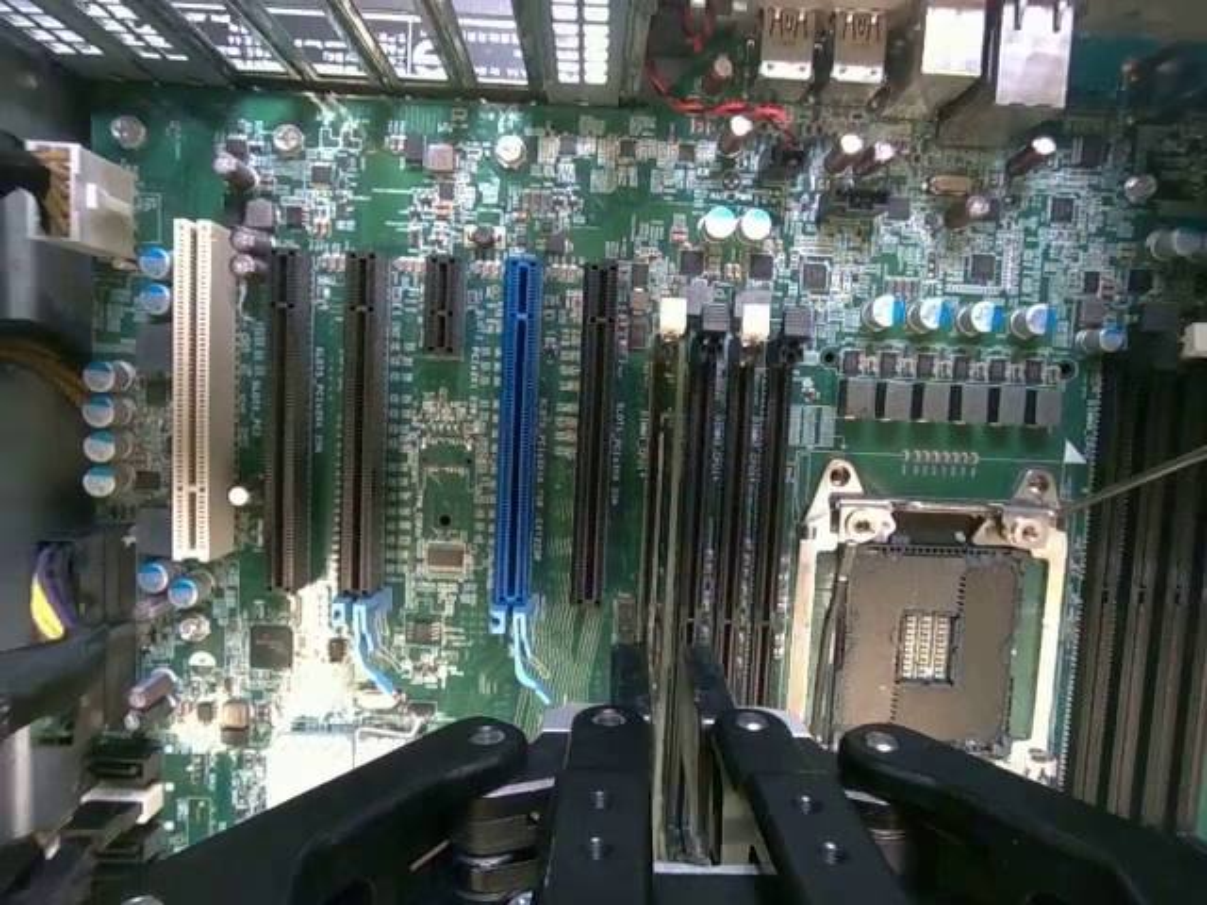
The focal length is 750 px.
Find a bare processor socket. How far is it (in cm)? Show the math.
Position in the image: (936, 634)
Edge pixels: (794, 601), (1059, 624)
Apparent size = √((1059 - 794)² + (624 - 601)²) = 266 px
Actual size ≈ 7.7 cm
Distance = focal length × actual size / apparent size = 750 × 7.7 / 266 = 21.7 cm
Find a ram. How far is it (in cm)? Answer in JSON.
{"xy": [664, 566], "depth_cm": 20.2}
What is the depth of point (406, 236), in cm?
19.5
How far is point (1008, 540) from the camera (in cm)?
20.2
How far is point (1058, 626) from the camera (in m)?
0.208
